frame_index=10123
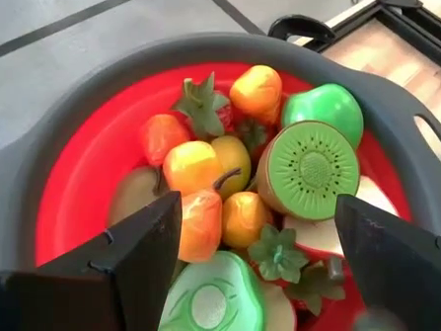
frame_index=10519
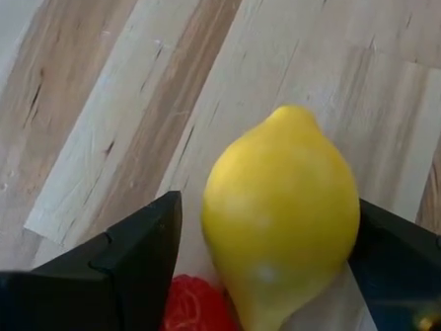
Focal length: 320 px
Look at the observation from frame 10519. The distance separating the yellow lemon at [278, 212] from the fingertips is 3.4 cm.
